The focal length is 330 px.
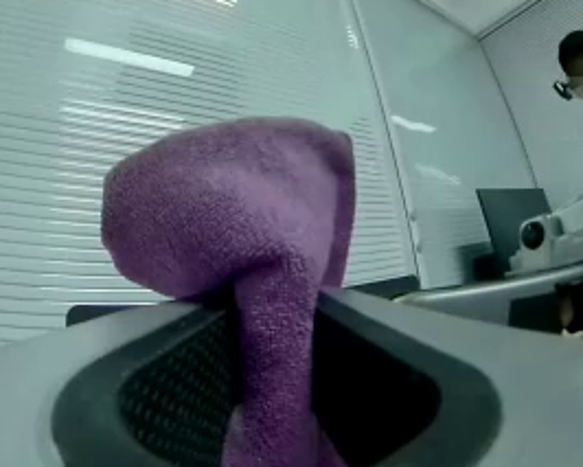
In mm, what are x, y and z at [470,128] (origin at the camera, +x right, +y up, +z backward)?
(837, 444, -1388)

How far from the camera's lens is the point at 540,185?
171.5 cm

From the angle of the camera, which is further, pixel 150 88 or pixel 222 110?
pixel 222 110

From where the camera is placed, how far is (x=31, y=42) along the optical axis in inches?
18.66

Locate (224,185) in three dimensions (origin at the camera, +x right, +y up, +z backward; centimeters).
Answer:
(-2.1, 1.5, -10.2)

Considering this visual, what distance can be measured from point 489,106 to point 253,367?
200.1cm

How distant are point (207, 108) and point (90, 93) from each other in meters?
0.254

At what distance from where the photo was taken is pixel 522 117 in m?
1.732

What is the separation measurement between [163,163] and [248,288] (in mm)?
49

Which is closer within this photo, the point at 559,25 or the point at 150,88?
the point at 150,88

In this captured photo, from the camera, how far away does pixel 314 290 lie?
0.105 metres

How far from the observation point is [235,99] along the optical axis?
73.4cm

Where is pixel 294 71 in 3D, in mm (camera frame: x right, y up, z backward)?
(13, 453, -856)

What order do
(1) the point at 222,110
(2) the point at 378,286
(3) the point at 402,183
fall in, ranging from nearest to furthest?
(1) the point at 222,110
(2) the point at 378,286
(3) the point at 402,183

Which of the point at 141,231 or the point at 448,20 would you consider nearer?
the point at 141,231

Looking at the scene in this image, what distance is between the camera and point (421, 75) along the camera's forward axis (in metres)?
1.250

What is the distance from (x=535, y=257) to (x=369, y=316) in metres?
0.152

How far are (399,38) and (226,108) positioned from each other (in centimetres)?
98.3

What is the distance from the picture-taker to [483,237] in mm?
1262

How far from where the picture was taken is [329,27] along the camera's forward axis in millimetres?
989

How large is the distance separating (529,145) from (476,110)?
556 millimetres

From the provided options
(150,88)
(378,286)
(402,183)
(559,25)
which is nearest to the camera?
(150,88)

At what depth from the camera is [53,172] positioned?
1.639 ft
